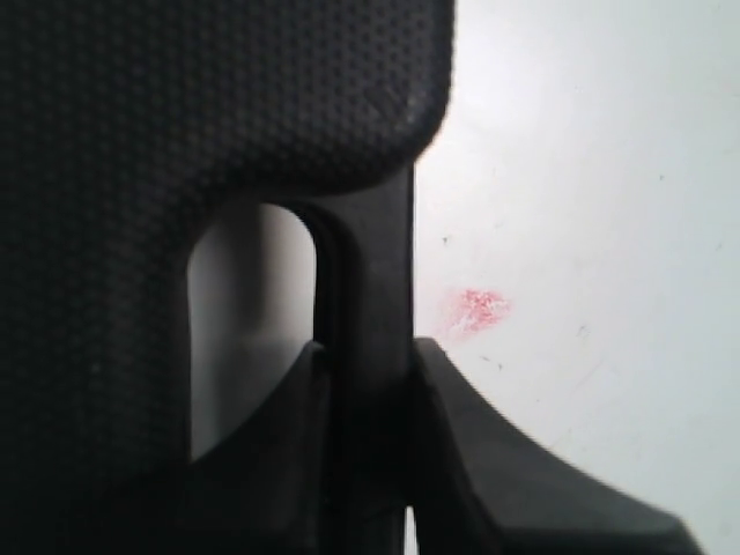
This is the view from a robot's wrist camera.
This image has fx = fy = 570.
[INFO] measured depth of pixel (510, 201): 15 centimeters
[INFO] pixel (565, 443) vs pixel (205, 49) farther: Pixel (565, 443)
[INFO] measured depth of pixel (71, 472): 7 centimeters
